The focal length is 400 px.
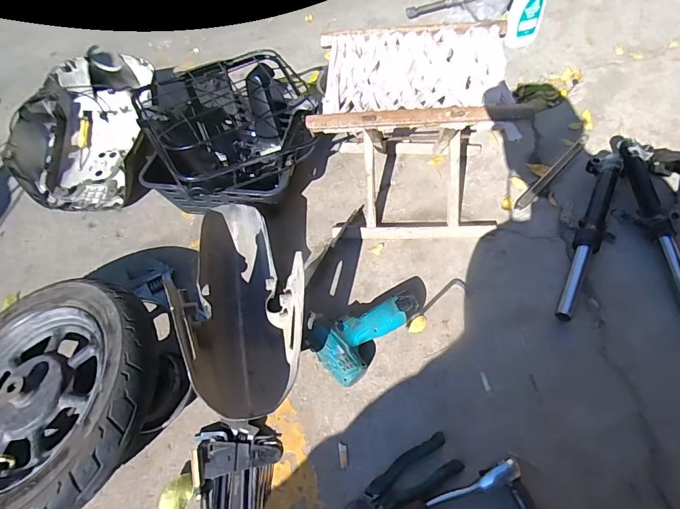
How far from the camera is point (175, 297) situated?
51.4cm

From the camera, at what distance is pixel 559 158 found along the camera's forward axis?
0.778m

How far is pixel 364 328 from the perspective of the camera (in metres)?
0.626

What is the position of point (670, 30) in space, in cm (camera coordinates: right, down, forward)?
(76.5, -51.8, 92.8)

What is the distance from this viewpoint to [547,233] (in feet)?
2.309

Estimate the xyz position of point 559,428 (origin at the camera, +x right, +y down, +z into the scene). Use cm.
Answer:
(30.1, 24.0, 55.1)

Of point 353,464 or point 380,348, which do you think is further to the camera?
point 380,348

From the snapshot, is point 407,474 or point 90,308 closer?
point 407,474

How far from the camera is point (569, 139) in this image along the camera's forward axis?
80.0cm

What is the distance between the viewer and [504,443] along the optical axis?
0.543 m

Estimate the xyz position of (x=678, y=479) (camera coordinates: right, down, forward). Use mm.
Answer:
(411, 273, 487)

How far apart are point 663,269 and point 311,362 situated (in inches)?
22.61

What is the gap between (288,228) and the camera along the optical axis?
73.5 cm

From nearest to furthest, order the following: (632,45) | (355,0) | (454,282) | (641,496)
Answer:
(641,496) → (454,282) → (632,45) → (355,0)

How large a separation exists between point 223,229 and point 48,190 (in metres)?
0.383

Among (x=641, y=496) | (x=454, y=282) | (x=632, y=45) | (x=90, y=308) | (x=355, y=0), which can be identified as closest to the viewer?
(x=641, y=496)

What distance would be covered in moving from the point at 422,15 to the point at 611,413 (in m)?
0.983

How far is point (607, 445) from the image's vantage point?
0.528 meters

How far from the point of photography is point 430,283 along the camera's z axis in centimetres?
69.2

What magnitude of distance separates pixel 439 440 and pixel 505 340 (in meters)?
0.184

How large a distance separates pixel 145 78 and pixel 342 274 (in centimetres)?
57.0

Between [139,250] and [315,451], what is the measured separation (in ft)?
1.606

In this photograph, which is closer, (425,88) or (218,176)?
(425,88)
